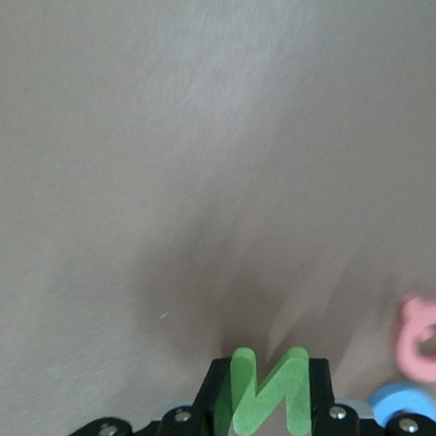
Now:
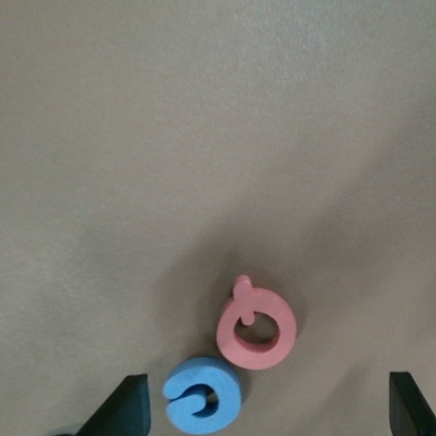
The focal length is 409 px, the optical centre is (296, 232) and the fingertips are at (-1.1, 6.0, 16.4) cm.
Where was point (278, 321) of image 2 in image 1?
out of view
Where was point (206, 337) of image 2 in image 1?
[387, 365]
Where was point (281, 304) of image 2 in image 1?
out of view
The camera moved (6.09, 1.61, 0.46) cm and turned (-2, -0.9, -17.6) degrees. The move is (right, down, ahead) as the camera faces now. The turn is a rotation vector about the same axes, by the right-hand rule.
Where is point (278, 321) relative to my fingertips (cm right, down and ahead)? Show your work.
Same point in image 1: out of view, so can't triangulate
Depth ≈ 16.7 cm
Right of the camera = (x − centre x) × depth / focal length = (278 − 296) × 16.7 / 409 = -0.7 cm
Down from the camera = (y − centre y) × depth / focal length = (321 − 232) × 16.7 / 409 = 3.6 cm
From the fingertips = (right, down, depth) − fingertips = (-0.7, 3.6, 16.7) − (-1.1, 6.0, 16.4) = (0.4, -2.4, 0.3) cm
Would the fingertips close on that exact spot? no
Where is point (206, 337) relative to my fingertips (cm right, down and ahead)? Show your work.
Same point in image 1: (387, 365)
Lens distortion: small
With the camera's turn undone = (387, 365) rotated by (2, 0.9, 17.6) degrees = (351, 372)
Disparity in x = 351 − 206 = 145 px
Pixels from centre = 351 − 296 = 55 px
Depth = (focal length × move right − pixels from centre × move ahead) / disparity = (409 × 6.09 − 55 × 0.46) / 145 = (2490.81 − 25.3) / 145 = 2465.51 / 145 = 17.0 cm
Right of the camera = (x − centre x) × depth / focal length = (206 − 296) × 17.0 / 409 = -3.7 cm
Down from the camera = (y − centre y) × depth / focal length = (337 − 232) × 17.0 / 409 = 4.4 cm
From the fingertips = (right, down, depth) − fingertips = (-3.7, 4.4, 17.0) − (-1.1, 6.0, 16.4) = (-2.6, -1.6, 0.6) cm
Would the fingertips close on that exact spot? maybe
